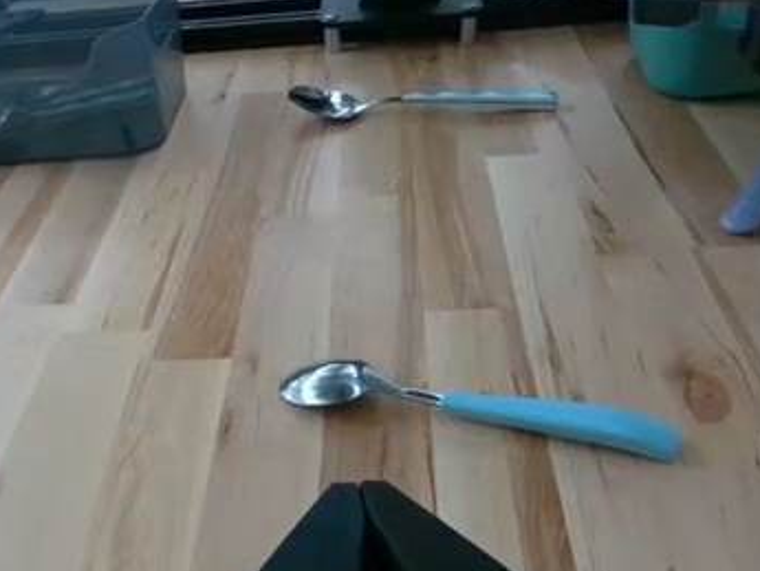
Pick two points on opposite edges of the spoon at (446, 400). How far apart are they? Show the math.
Physical span ≈ 15.4 cm
Edges: (286, 377), (676, 435)
Apparent span = √((676 − 286)² + (435 − 377)²) = 394 px
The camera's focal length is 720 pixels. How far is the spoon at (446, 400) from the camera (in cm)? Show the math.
Distance = focal length × physical span ÷ apparent span = 720 × 15.4 ÷ 394 = 28.1 cm
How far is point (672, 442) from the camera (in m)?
0.262
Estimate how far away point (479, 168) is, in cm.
42.1
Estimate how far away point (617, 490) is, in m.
0.257
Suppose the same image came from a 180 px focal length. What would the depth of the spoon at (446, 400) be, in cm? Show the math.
Distance = focal length × physical span ÷ apparent span = 180 × 15.4 ÷ 394 = 7.0 cm
